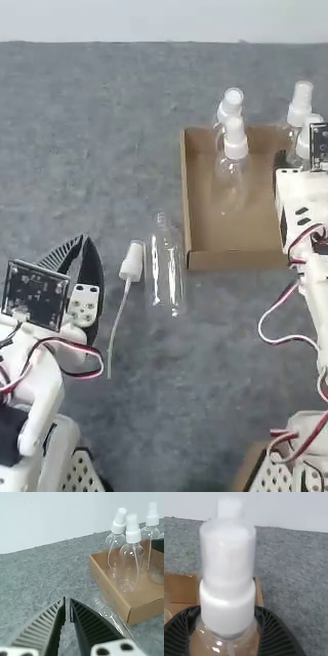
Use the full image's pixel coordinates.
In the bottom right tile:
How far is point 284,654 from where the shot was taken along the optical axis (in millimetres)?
88

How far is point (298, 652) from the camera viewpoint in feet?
0.295

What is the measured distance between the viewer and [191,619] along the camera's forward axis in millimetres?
111

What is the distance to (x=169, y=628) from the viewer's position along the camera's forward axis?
9.8 centimetres

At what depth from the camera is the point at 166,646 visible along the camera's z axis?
0.089 m

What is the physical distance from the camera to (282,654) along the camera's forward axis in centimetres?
8.9
